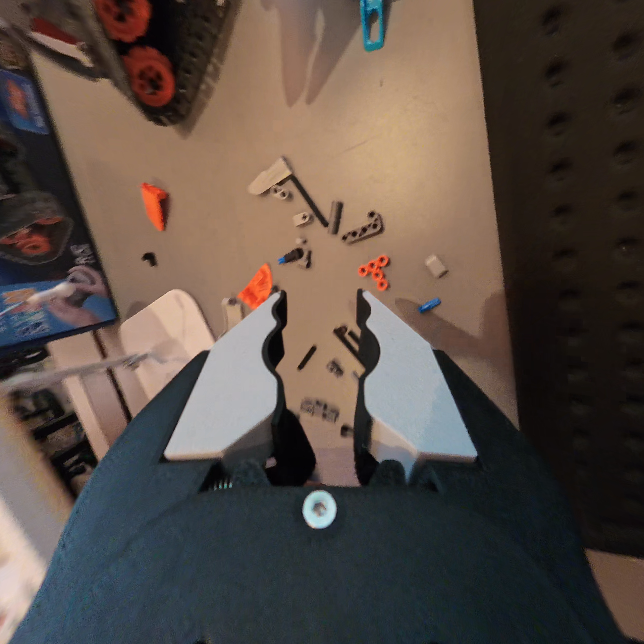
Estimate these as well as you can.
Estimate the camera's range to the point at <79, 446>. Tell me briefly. About 160.5 cm.
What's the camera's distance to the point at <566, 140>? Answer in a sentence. It's 13.1 cm away.
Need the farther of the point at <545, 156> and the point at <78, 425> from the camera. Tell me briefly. Looks like the point at <78, 425>.
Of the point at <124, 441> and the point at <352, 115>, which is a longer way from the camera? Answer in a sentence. The point at <352, 115> is further away.
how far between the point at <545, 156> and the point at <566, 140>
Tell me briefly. Around 0.9 cm, point to point.
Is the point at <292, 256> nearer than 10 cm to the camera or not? No
